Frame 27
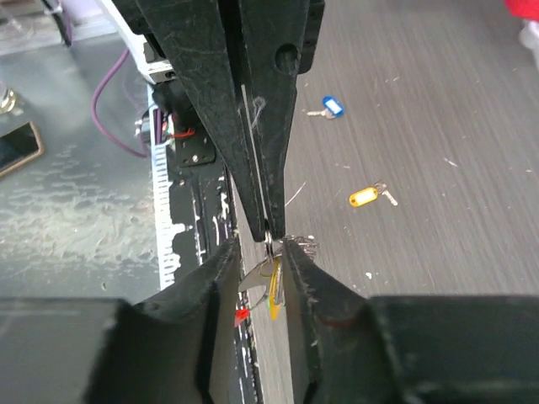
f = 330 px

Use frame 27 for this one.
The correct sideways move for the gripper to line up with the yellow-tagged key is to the right.
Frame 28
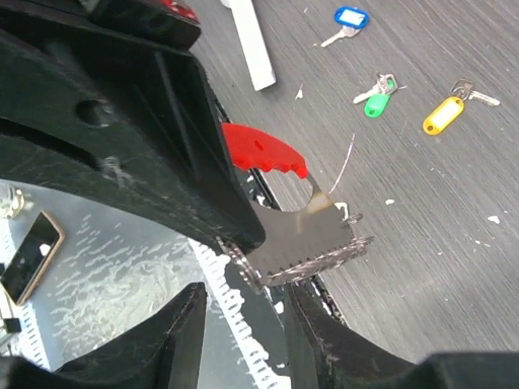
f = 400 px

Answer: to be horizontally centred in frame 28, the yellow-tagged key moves left.
